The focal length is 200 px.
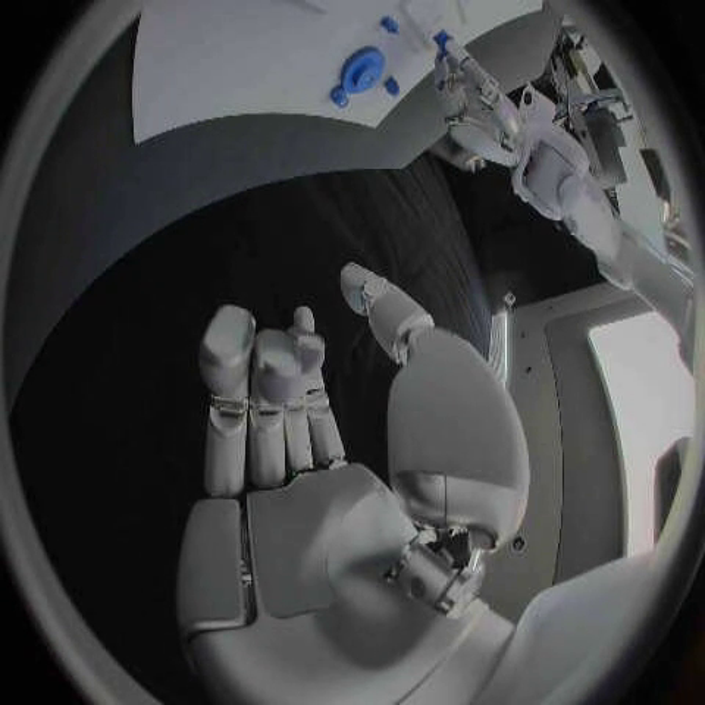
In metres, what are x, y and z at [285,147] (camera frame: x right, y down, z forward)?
(-0.093, -0.249, 0.232)

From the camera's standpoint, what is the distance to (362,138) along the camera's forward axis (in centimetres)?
32.8

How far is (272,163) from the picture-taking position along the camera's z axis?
24.8cm

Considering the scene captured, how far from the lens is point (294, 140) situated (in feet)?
0.75

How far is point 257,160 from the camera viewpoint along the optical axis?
0.22 meters

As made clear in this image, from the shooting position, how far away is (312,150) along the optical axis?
27.9 cm

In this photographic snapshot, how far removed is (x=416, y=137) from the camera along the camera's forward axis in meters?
0.44

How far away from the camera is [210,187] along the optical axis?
0.640 feet

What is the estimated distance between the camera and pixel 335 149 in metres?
0.32

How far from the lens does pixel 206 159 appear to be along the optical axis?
152 mm
